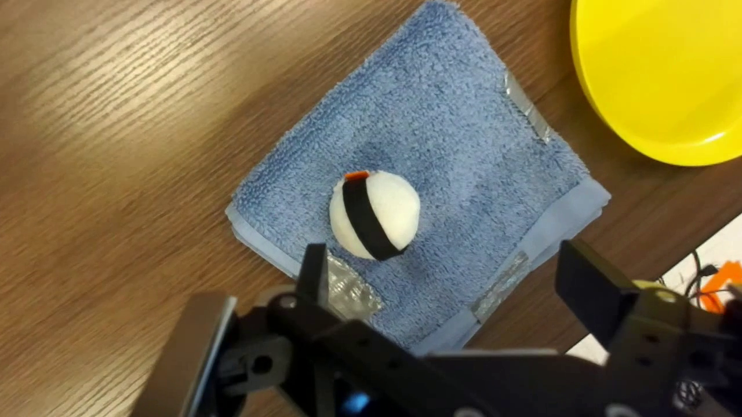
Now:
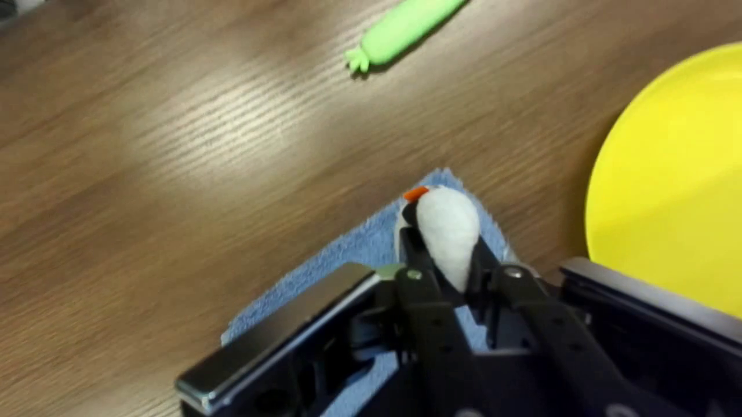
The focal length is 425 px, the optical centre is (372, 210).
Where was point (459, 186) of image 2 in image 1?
[450, 17]
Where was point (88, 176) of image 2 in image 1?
[20, 55]
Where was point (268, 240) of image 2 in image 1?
[256, 106]
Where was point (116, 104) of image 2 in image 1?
out of view
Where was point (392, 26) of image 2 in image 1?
out of view
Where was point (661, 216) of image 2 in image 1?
[637, 28]
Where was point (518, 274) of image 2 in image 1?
on the gripper
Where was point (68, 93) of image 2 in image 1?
out of view
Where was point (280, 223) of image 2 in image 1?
[266, 85]
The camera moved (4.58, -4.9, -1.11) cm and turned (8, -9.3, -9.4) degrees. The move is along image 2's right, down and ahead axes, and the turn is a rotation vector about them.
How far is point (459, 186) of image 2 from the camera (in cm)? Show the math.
Same point in image 1: (450, 17)
Lens distortion: small
With the camera's turn undone = (450, 17) rotated by (-8, 9.3, 9.4) degrees = (544, 98)
Disparity in y = 98 - 186 = -88 px
Pixels from centre = 98 - 210 = -112 px
Depth = (focal length · move down - pixels from centre · move ahead) / disparity = (425 · (-4.9) - (-112) · (-1.11)) / (-88) = (-2082.5 - 124.32) / (-88) = -2206.82 / (-88) = 25.1 cm
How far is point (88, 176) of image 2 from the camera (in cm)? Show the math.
Same point in image 1: (20, 55)
Lens distortion: small
With the camera's turn undone = (20, 55) rotated by (-8, 9.3, 9.4) degrees = (155, 90)
Disparity in y = 90 - 176 = -86 px
Pixels from centre = 90 - 210 = -120 px
Depth = (focal length · move down - pixels from centre · move ahead) / disparity = (425 · (-4.9) - (-120) · (-1.11)) / (-86) = (-2082.5 - 133.2) / (-86) = -2215.7 / (-86) = 25.8 cm
